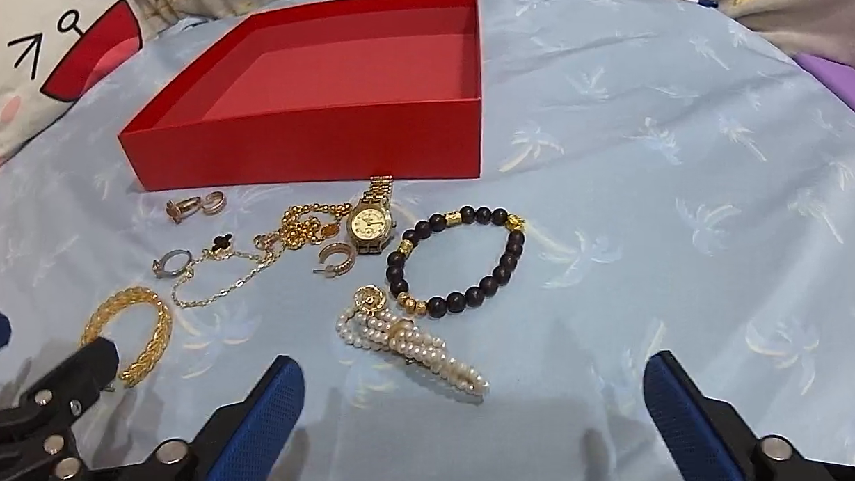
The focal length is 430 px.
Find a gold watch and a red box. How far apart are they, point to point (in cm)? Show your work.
Gold watch: at (369, 221), depth ≈ 20.2 cm
Red box: at (362, 86), depth ≈ 32.5 cm
Difference in the image plane ≈ 12.3 cm
Depth difference = 32.5 − 20.2 = 12.3 cm
Distance = √(difference in the image plane² + depth difference²) = √(12.3² + 12.3²) = 17.4 cm
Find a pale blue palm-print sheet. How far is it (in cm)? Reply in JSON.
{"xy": [709, 209], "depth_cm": 22.4}
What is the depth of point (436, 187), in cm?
23.7
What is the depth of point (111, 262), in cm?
19.4
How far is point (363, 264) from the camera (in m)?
0.197
